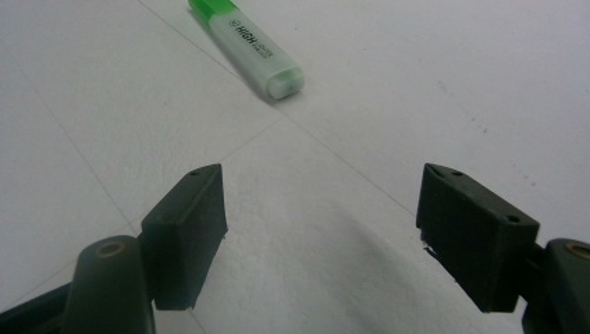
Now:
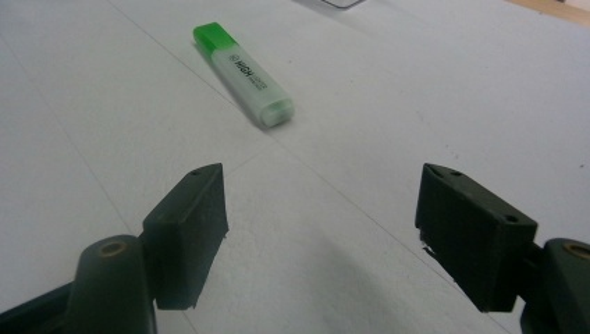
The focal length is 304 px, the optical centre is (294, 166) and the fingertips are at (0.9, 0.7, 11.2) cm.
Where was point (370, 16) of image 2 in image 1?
out of view
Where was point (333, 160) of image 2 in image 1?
[349, 136]
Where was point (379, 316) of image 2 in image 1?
[408, 308]
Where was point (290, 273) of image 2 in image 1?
[306, 262]
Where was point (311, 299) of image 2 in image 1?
[331, 291]
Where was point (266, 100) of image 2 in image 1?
[272, 70]
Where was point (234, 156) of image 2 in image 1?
[239, 132]
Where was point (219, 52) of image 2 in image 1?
[217, 17]
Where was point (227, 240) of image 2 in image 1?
[231, 232]
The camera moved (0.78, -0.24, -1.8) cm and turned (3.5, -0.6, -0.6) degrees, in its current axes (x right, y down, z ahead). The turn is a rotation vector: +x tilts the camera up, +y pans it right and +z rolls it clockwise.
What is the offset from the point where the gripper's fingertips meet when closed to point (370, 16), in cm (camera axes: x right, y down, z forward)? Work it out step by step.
Match in image 1: out of view, so can't triangulate
Estimated depth ≈ 28.5 cm
Right of the camera ≈ 7.2 cm
Down from the camera ≈ -14.3 cm
Offset = (right, down, depth) - fingertips = (7.2, -14.3, 28.5) - (0.9, 0.7, 11.2) = (6.3, -15.0, 17.3) cm
Between the fingers? no
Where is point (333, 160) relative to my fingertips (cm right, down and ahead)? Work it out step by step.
Match in image 1: (349, 136)
Lens distortion: small
With the camera's turn undone = (349, 136) rotated by (-3.5, 0.6, 0.6) degrees = (352, 155)
Shift in x = 352 - 333 = 19 px
Pixels from centre = 352 - 294 = 58 px
Depth = (focal length · move right - pixels from centre · move ahead) / shift = (304 · 0.78 - 58 · (-1.8)) / 19 = (237.12 - (-104.4)) / 19 = 341.52 / 19 = 18.0 cm
Right of the camera = (x - centre x) · depth / focal length = (333 - 294) · 18.0 / 304 = 2.3 cm
Down from the camera = (y - centre y) · depth / focal length = (160 - 166) · 18.0 / 304 = -0.4 cm
Offset = (right, down, depth) - fingertips = (2.3, -0.4, 18.0) - (0.9, 0.7, 11.2) = (1.4, -1.1, 6.8) cm
Between the fingers? no
